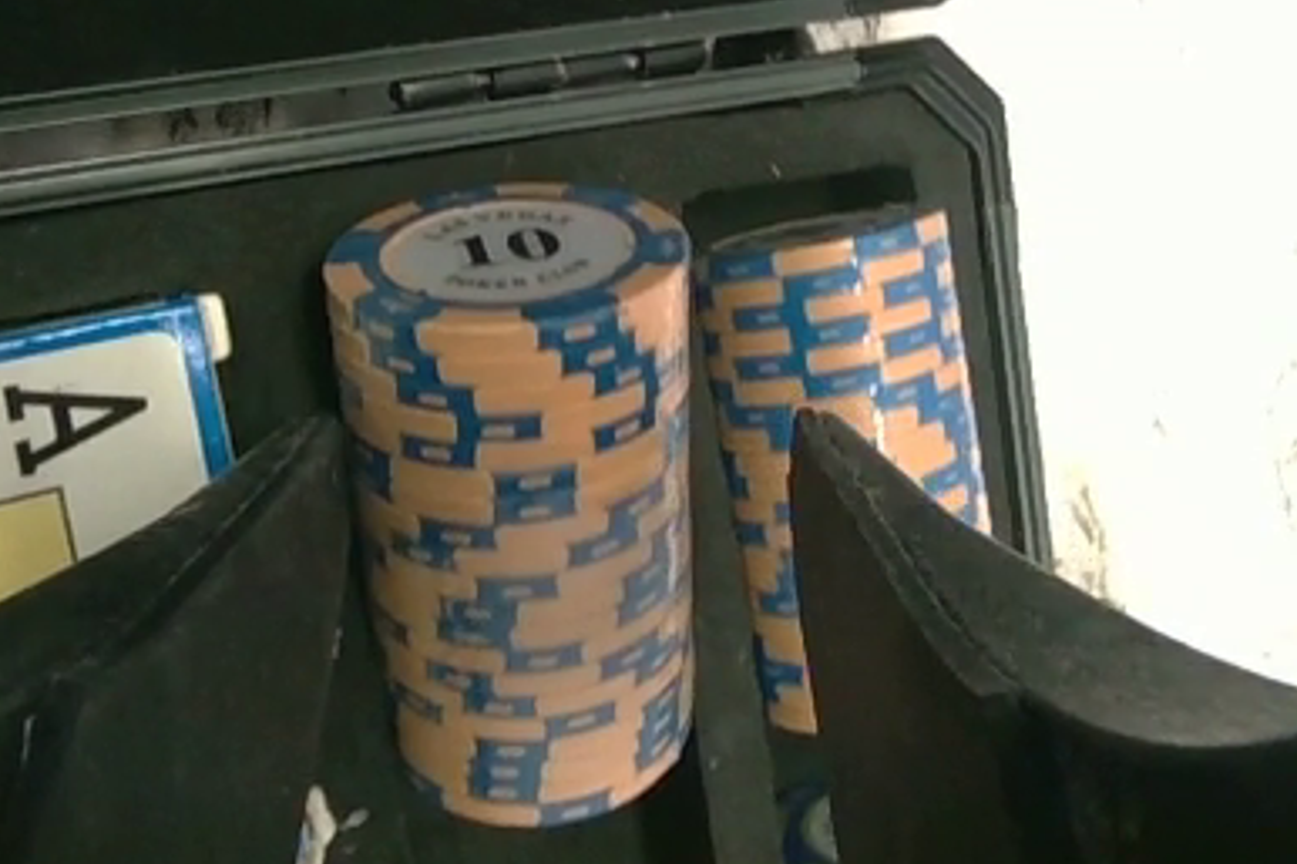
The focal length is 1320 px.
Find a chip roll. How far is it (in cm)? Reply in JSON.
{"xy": [515, 499], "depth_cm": 14.1}
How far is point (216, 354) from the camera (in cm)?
14.5
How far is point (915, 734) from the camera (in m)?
0.061
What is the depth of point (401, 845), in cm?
16.6
